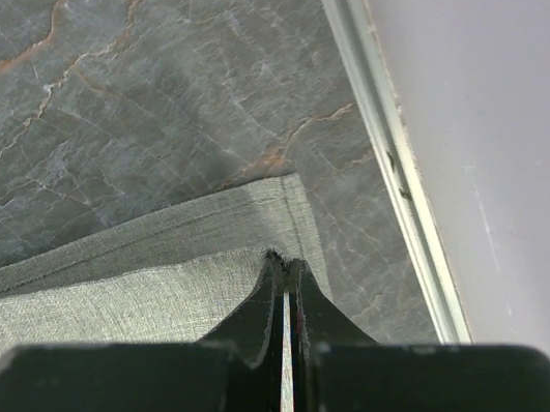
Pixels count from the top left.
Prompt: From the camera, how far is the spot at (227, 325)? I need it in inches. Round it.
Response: 3 inches.

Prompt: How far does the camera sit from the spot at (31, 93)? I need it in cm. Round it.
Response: 16 centimetres.

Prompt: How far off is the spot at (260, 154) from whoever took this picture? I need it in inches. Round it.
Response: 8 inches.

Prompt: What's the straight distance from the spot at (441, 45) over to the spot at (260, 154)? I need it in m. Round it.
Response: 0.11 metres.

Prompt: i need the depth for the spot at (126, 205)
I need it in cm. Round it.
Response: 18 centimetres.

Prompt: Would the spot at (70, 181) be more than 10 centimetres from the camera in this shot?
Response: Yes.

